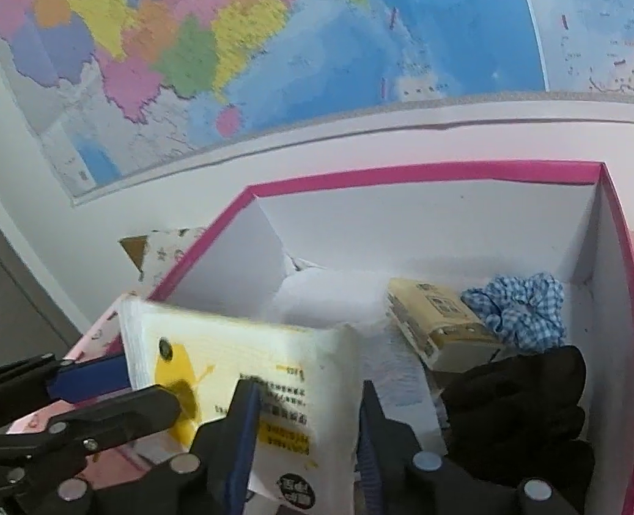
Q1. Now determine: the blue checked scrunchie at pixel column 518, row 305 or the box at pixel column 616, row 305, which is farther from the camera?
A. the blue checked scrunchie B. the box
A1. A

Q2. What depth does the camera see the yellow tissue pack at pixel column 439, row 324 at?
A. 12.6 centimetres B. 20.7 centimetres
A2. B

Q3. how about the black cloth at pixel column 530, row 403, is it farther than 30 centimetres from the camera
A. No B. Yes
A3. A

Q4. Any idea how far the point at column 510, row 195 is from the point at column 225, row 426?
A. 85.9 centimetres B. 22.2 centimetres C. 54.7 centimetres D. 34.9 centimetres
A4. B

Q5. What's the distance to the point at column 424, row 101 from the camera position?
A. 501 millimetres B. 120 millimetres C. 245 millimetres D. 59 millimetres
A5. C

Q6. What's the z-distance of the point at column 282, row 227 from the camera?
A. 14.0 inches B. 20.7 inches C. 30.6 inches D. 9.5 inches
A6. A

